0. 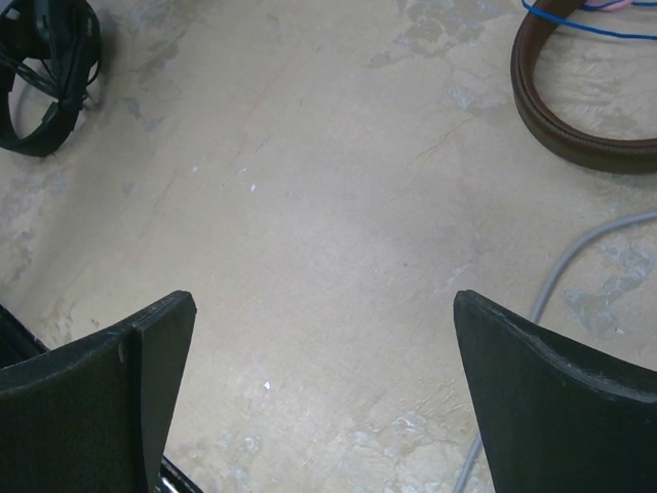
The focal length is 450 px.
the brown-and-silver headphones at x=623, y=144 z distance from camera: 25.2 cm
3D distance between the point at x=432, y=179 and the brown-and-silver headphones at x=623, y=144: 11.9 cm
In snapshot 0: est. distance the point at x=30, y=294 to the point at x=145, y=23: 32.5 cm
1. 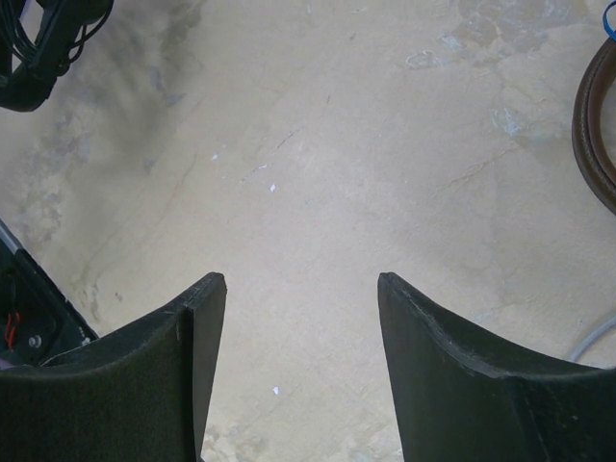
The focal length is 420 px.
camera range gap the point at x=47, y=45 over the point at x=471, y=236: 6.0 cm
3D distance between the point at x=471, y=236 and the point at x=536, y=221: 4.0 cm
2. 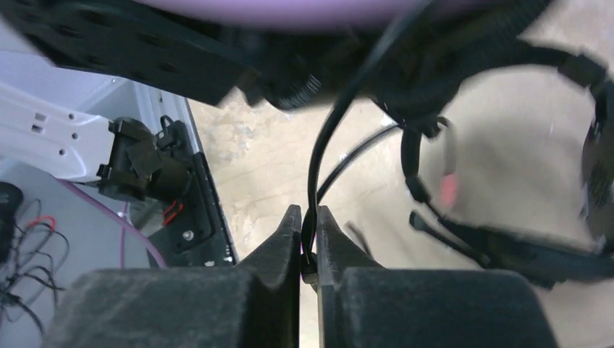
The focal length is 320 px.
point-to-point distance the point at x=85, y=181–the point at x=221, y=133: 19.4 cm
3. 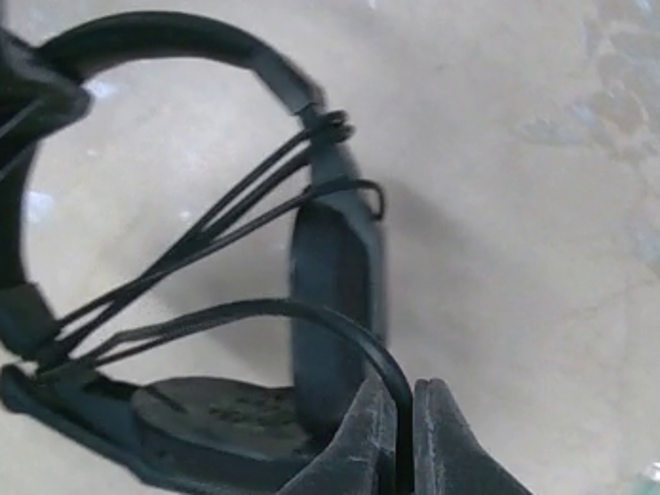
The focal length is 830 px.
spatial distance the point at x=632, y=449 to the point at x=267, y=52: 26.2 cm
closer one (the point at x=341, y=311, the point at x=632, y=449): the point at x=341, y=311
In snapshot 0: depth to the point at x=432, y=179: 32.7 cm
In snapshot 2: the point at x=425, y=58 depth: 11.1 cm
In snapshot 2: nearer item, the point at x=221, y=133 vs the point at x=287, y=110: the point at x=287, y=110
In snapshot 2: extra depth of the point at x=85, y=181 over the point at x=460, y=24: 22.0 cm
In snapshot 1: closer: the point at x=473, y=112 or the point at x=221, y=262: the point at x=473, y=112
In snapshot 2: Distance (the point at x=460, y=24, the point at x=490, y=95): 29.2 cm
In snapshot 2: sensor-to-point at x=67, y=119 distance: 29.0 cm
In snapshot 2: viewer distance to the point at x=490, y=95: 34.2 cm
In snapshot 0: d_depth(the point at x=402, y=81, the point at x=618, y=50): 5.9 cm
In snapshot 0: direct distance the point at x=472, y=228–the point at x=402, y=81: 13.4 cm
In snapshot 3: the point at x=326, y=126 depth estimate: 29.8 cm
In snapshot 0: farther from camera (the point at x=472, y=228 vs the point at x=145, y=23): the point at x=145, y=23
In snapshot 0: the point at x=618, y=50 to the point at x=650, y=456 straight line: 32.3 cm
